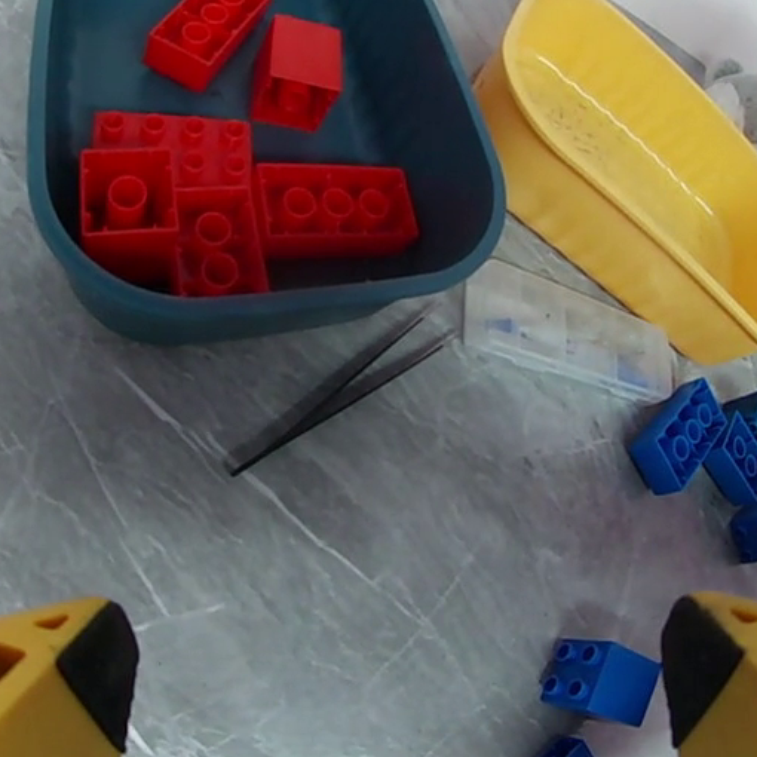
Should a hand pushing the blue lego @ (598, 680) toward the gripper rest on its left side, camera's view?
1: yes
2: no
2
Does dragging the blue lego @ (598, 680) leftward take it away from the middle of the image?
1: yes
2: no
2
